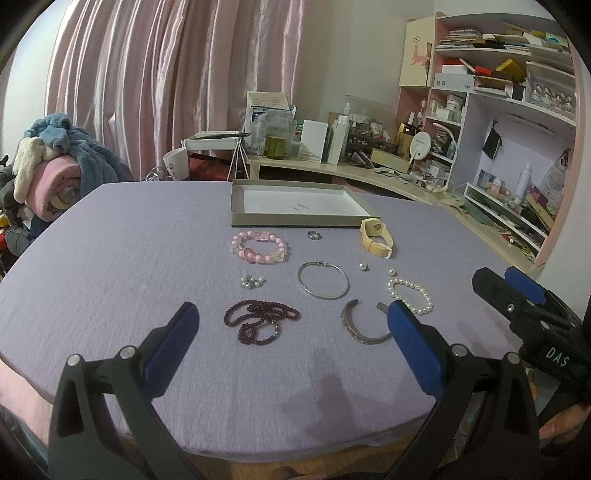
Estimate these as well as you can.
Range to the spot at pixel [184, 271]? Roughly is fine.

~0.28 m

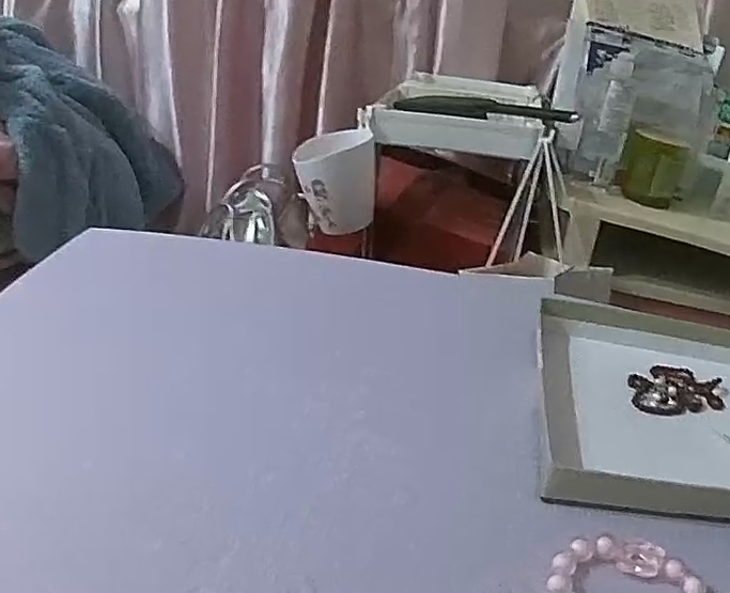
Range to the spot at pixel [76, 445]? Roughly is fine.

~0.36 m

